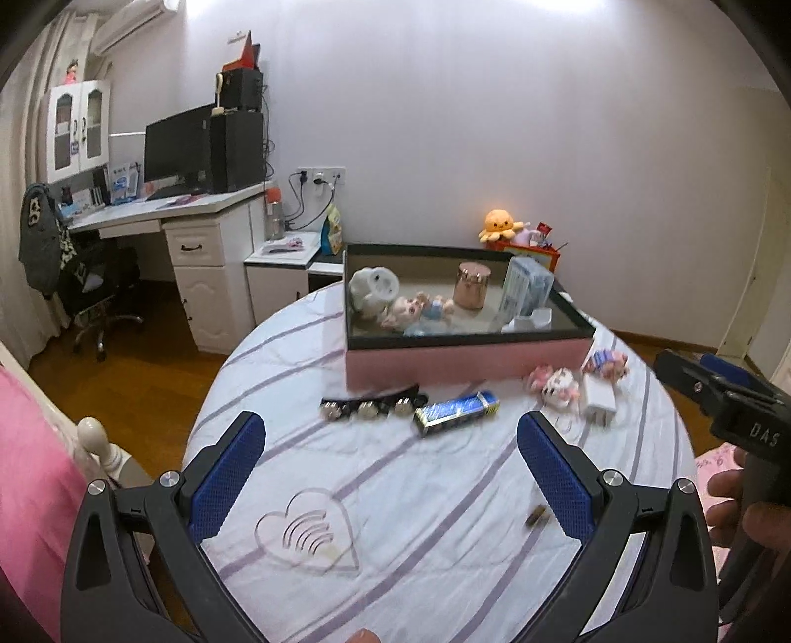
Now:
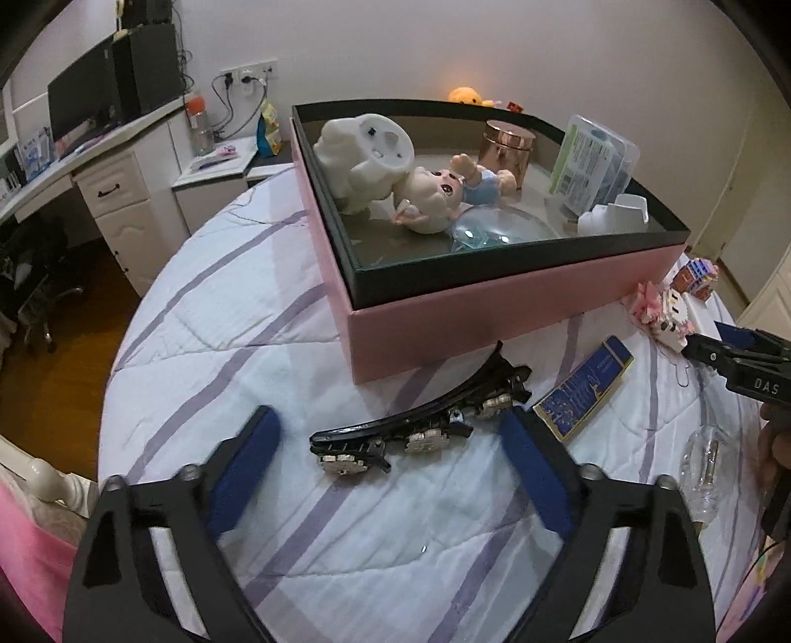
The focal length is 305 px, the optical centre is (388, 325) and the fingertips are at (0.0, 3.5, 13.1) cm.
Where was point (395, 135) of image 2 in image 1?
[389, 280]
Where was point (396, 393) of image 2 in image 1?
[362, 395]
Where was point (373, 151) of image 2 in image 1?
[375, 288]
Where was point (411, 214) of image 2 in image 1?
[391, 321]
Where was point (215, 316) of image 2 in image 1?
[289, 351]
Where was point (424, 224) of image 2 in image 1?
[398, 327]
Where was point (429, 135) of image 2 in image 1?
[428, 270]
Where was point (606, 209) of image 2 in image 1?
[515, 320]
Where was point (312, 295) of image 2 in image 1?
[338, 352]
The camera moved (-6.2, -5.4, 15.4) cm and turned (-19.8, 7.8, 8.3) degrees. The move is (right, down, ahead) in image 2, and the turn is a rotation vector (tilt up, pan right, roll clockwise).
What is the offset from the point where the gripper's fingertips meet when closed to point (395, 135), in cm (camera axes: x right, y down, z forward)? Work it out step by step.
Same point in image 1: (389, 280)
Lens distortion: large, but it has little effect on this depth
Corrected for the turn = (389, 280) rotated by (19.8, -7.8, -8.3) degrees = (329, 164)
Disparity in x = 329 - 395 = -66 px
Pixels from centre = 329 - 388 = -59 px
Depth = (focal length * move right - pixels from centre * move ahead) / disparity = (305 * (-6.2) - (-59) * 15.4) / (-66) = (-1891 - (-908.6)) / (-66) = -982.4 / (-66) = 14.9 cm
Right of the camera ≈ 0.4 cm
Down from the camera ≈ -10.8 cm
From the fingertips = (right, down, depth) - fingertips = (0.4, -10.8, 14.9) - (0.0, 3.5, 13.1) = (0.4, -14.3, 1.8) cm
Would closing now pinch that exact spot? no
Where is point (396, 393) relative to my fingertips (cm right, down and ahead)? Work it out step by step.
Same point in image 1: (362, 395)
Lens distortion: small
Corrected for the turn = (362, 395) rotated by (19.8, -7.8, -8.3) degrees = (323, 295)
Disparity in y = 295 - 393 = -98 px
Pixels from centre = 295 - 325 = -30 px
Depth = (focal length * move down - pixels from centre * move ahead) / disparity = (305 * (-5.4) - (-30) * 15.4) / (-98) = (-1647 - (-462)) / (-98) = -1185 / (-98) = 12.1 cm
Right of the camera = (x - centre x) * depth / focal length = (396 - 388) * 12.1 / 305 = 0.3 cm
Down from the camera = (y - centre y) * depth / focal length = (393 - 325) * 12.1 / 305 = 2.7 cm
From the fingertips = (right, down, depth) - fingertips = (0.3, 2.7, 12.1) - (0.0, 3.5, 13.1) = (0.3, -0.8, -1.0) cm
Would closing now pinch that exact spot? yes
